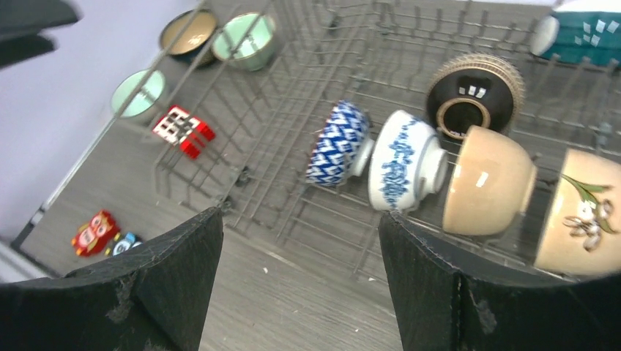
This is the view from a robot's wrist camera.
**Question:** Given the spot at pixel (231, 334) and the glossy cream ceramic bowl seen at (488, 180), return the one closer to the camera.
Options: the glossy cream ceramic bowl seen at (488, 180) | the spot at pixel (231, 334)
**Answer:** the glossy cream ceramic bowl seen at (488, 180)

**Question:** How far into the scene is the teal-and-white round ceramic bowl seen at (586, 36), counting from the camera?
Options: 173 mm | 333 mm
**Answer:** 333 mm

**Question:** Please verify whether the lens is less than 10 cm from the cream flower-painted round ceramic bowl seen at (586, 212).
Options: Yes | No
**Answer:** No

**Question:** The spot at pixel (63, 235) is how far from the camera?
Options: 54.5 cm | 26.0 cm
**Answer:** 54.5 cm

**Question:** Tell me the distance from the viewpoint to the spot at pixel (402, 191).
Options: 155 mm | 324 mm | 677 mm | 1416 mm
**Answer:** 324 mm

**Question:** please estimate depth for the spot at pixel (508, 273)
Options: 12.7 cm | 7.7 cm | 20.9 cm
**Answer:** 7.7 cm

